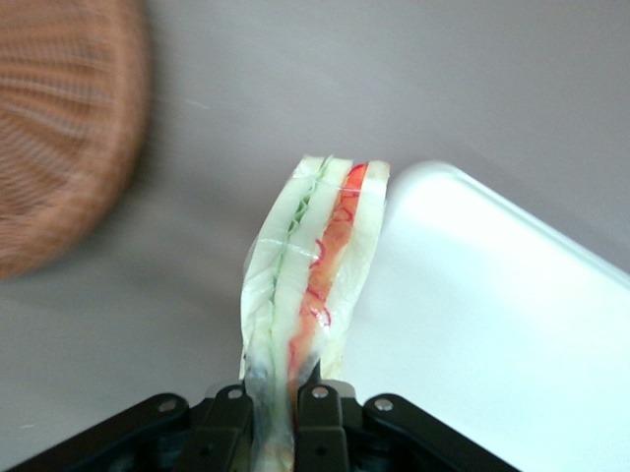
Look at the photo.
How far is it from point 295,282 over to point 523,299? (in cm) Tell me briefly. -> Roughly 24.0 centimetres in a straight line.
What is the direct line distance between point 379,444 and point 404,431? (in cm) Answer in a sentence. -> They're about 1.1 centimetres apart.
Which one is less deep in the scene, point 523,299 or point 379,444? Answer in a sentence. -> The nearer one is point 379,444.
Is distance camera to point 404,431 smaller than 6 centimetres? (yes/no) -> No
